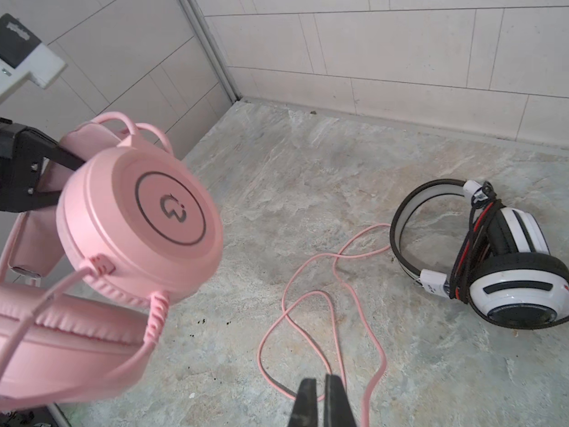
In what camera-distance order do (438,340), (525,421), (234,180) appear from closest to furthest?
(525,421)
(438,340)
(234,180)

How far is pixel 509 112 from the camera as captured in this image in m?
0.499

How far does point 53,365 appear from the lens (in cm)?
17.6

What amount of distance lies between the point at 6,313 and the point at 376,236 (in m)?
0.433

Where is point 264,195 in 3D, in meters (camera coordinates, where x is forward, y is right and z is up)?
(0.644, -0.037, 0.032)

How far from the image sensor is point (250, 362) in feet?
1.487

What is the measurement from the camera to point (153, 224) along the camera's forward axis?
0.664ft

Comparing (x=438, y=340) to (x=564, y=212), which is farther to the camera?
(x=564, y=212)

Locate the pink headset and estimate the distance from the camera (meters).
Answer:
(141, 218), 0.197 meters

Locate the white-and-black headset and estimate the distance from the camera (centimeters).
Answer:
(514, 275), 29.7 centimeters

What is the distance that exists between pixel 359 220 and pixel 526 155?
301 millimetres

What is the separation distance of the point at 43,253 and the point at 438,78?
0.615 metres

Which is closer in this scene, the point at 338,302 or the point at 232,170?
the point at 338,302

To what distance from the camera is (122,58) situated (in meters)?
0.734

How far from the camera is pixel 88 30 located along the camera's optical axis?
0.679m

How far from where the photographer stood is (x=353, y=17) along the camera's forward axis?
0.561 m

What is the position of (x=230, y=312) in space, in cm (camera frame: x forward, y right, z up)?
(51.3, -8.4, -15.3)

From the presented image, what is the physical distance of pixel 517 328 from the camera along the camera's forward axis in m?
0.317

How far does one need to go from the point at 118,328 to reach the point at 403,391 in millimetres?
327
